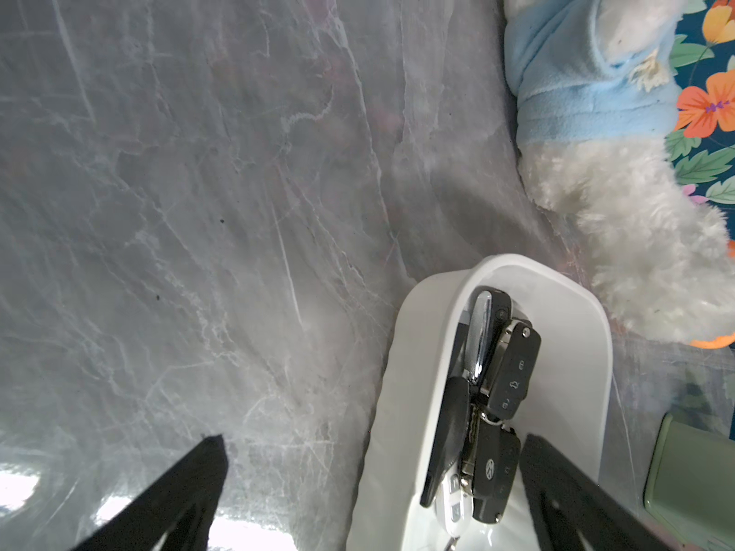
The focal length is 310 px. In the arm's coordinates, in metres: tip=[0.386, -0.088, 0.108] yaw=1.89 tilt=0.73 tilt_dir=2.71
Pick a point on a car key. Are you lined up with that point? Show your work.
Car key: at (511, 366)
Where the gripper would land if it went straight down: (294, 378)
Gap right in the picture ~ 0.138 m
Gap up in the picture ~ -0.003 m
Picture right, in the arm's axes = (cos(yaw), sin(yaw)) = (cos(1.89), sin(1.89)) = (-0.314, 0.949)
Picture up, in the arm's axes = (-sin(yaw), cos(yaw)) = (-0.949, -0.314)
Move = gap right * picture right + gap up * picture up = 0.138 * (-0.314, 0.949) + (-0.003) * (-0.949, -0.314) = (-0.040, 0.132) m
Target = tip + move = (0.386, -0.088) + (-0.040, 0.132) = (0.346, 0.044) m
Distance to move = sqrt((-0.040)**2 + 0.132**2) = 0.138 m
Lined up (within 0.02 m)? 0.138 >= 0.02, so no
